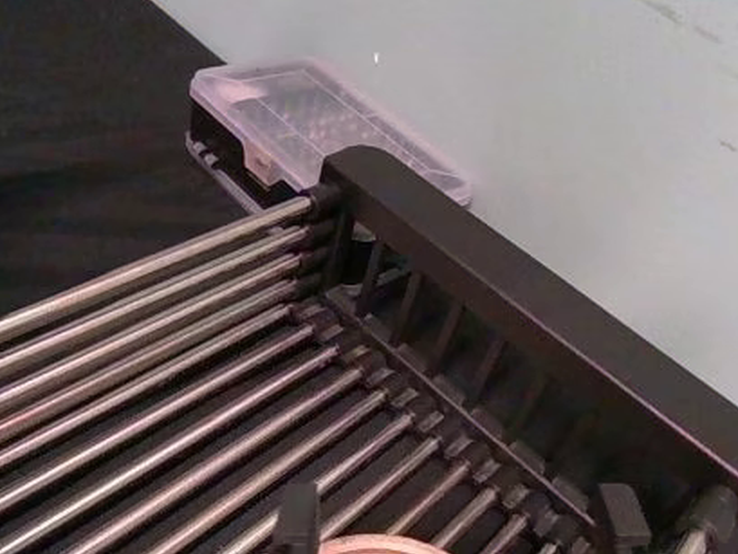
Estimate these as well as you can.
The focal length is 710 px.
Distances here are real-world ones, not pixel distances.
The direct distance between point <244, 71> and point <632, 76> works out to twenty-three centimetres.
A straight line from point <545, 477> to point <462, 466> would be four centimetres long.
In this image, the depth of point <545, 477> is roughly twenty-nine centimetres.
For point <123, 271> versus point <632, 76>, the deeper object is point <632, 76>.
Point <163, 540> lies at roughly twenty-five centimetres from the camera.
